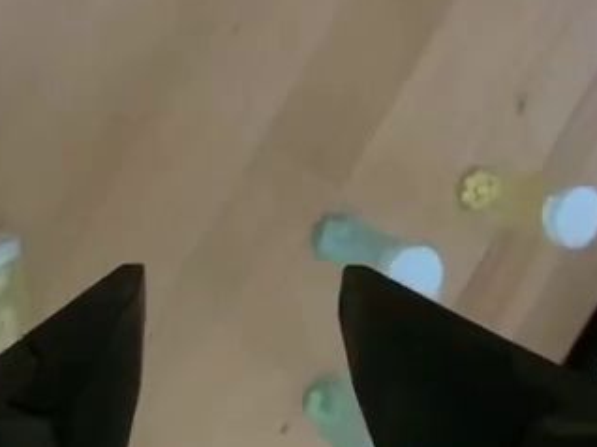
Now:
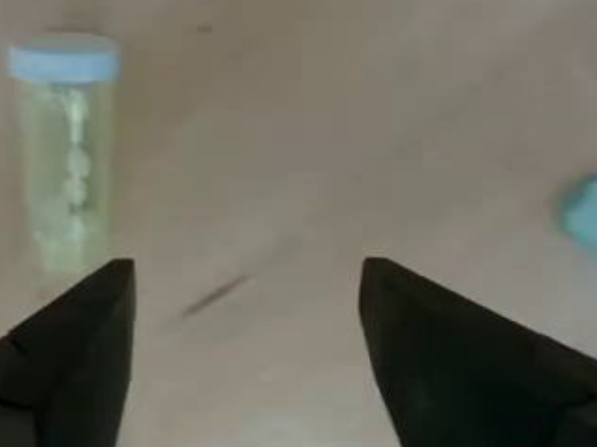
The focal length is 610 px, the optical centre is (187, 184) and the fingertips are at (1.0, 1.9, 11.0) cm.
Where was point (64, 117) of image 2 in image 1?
out of view
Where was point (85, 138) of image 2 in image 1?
[8, 296]
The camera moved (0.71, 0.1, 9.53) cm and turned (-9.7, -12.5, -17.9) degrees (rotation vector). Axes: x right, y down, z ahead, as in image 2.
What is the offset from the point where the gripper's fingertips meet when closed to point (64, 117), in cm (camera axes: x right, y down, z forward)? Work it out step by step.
Match in image 1: out of view, so can't triangulate
Estimated depth ≈ 15.5 cm
Right of the camera = (x − centre x) × depth / focal length = (64 − 187) × 15.5 / 610 = -3.1 cm
Down from the camera = (y − centre y) × depth / focal length = (117 − 184) × 15.5 / 610 = -1.7 cm
From the fingertips = (right, down, depth) − fingertips = (-3.1, -1.7, 15.5) − (1.0, 1.9, 11.0) = (-4.1, -3.6, 4.5) cm
Between the fingers? no
